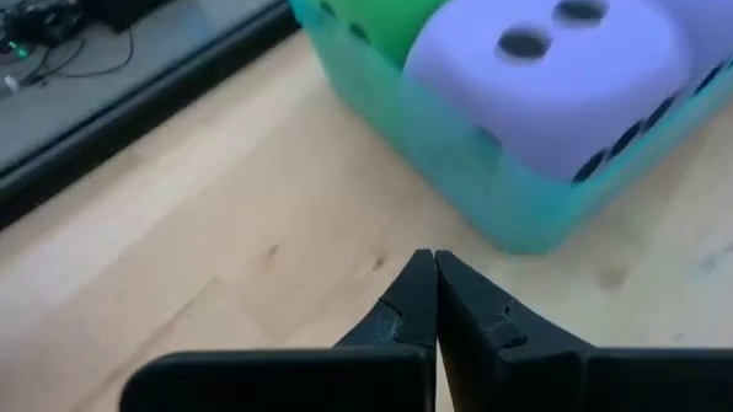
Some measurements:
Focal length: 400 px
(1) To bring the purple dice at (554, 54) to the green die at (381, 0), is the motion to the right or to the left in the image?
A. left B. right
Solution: A
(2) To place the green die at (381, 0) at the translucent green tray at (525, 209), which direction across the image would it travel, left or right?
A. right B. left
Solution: A
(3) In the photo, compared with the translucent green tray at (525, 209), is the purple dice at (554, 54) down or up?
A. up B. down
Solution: A
